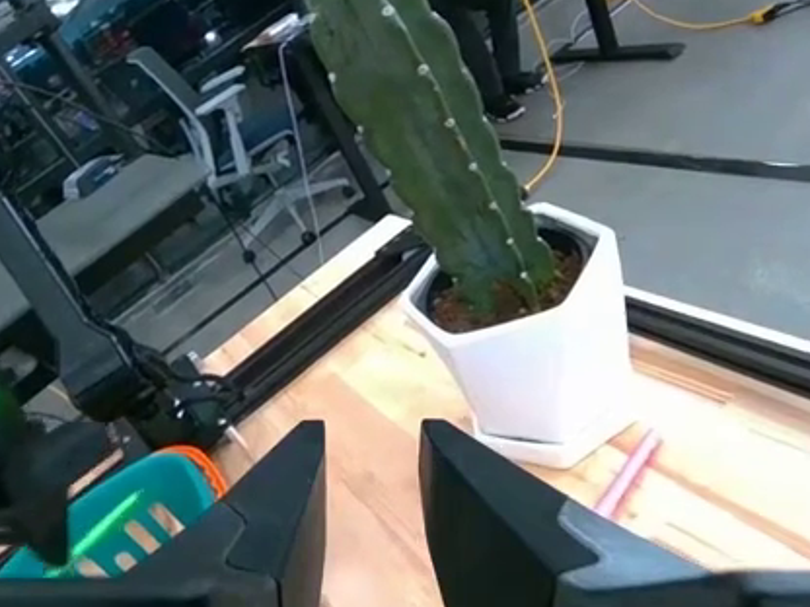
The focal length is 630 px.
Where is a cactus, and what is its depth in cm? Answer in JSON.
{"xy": [388, 47], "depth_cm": 31.1}
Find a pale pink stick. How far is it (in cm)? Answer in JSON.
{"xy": [622, 485], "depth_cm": 41.4}
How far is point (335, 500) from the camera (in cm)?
53.8
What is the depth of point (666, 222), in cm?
191.4
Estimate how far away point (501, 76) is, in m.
3.032
